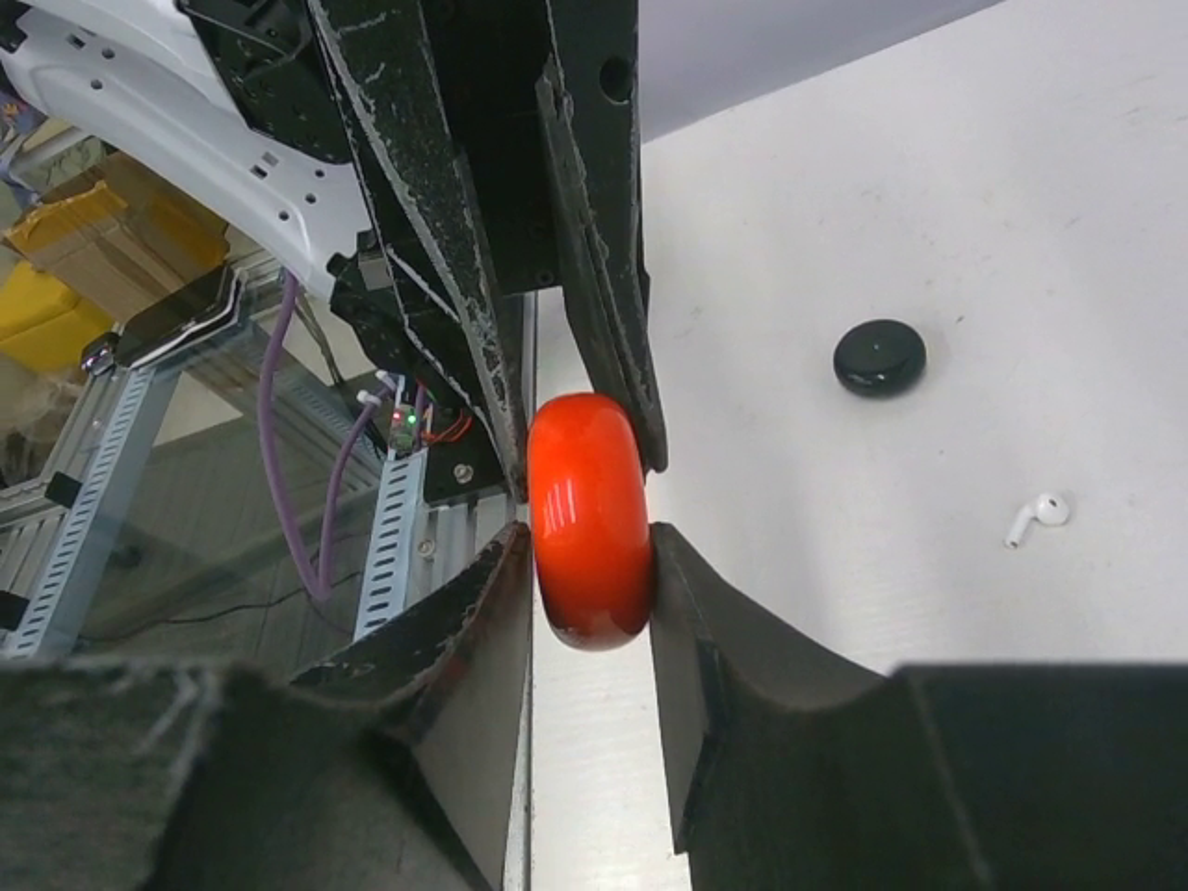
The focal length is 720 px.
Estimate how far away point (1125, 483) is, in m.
0.331
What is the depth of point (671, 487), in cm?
43.0
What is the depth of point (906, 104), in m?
0.527
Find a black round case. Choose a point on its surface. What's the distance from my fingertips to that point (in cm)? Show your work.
Where the fingertips would meet: pixel (589, 536), depth ≈ 14.9 cm
Black round case: pixel (878, 355), depth ≈ 39.9 cm
Ahead = object depth − fingertip depth = 39.9 − 14.9 = 25.0 cm
Right of the fingertips ≈ 15.8 cm
Down from the fingertips ≈ -7.0 cm
Distance = √(ahead² + right² + down²) = √(25.0² + 15.8² + (-7.0)²) = 30.4 cm
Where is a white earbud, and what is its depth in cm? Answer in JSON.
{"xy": [1038, 515], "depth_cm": 33.3}
